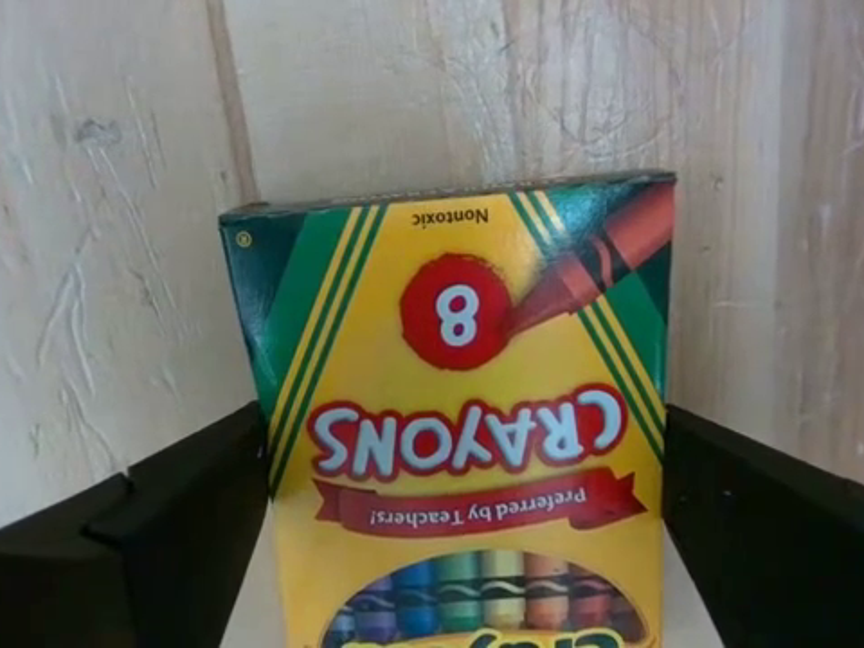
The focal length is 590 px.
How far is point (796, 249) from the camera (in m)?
0.09
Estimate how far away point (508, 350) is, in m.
0.09
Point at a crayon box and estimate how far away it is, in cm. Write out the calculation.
Pixel: (454, 314)
Edges: (263, 409), (663, 409)
Size in the image = 663 - 263 = 400 px
Physical size ≈ 6.2 cm
Depth = focal length × physical size / size in the image = 590 × 6.2 / 400 = 9.1 cm
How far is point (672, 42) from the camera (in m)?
0.09
